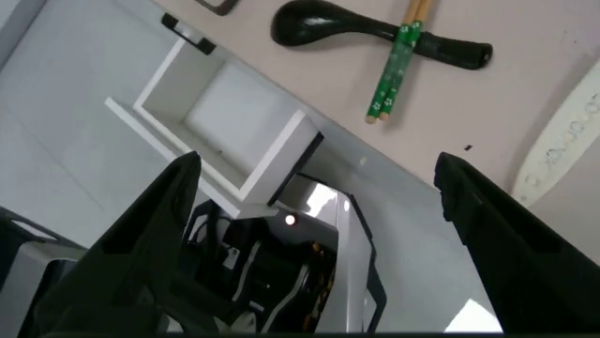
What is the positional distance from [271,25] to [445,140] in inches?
6.61

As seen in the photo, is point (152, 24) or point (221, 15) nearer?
point (221, 15)

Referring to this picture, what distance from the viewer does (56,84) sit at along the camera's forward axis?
1.371 metres

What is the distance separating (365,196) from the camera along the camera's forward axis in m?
0.939

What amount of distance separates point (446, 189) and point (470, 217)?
18mm

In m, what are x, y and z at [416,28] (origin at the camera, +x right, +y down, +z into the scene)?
(0.084, -0.099, 0.212)

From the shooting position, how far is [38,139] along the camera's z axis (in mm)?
1402

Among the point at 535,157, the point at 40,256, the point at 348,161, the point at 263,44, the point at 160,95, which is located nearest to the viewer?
the point at 535,157

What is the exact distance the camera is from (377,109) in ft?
0.669

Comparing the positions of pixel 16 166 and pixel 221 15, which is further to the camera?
pixel 16 166

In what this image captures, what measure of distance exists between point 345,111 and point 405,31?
0.069 metres

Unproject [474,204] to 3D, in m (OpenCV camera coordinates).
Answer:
(0.054, 0.011, 0.092)

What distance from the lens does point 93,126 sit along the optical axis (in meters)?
1.299

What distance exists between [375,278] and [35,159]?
1588 mm

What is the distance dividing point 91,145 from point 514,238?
154.5 cm

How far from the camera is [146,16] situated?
4.124 ft

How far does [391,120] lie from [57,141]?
161.8cm

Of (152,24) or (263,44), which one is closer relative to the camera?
(263,44)

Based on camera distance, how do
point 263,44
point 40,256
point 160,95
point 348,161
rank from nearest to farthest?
point 263,44 < point 40,256 < point 160,95 < point 348,161

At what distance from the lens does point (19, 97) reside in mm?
1446

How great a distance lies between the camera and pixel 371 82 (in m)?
0.237

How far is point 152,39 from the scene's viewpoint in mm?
1215

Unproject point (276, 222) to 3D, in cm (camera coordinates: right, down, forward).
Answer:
(-5.7, 14.1, 80.3)
